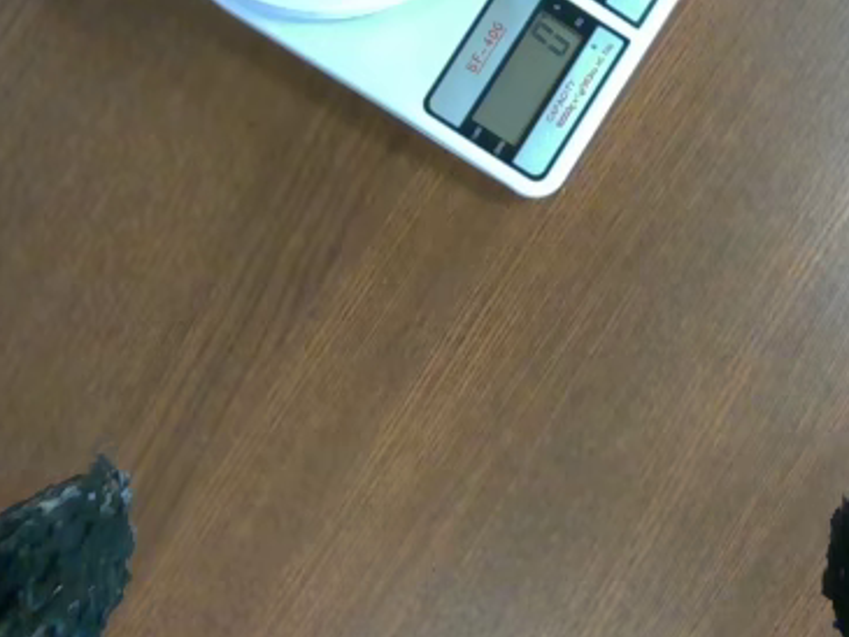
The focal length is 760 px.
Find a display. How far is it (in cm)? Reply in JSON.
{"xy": [545, 54], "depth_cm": 29.5}
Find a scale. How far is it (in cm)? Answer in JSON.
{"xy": [482, 22], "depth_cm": 29.4}
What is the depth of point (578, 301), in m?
0.31
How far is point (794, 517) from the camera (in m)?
0.30
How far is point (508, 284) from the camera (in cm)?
30.7
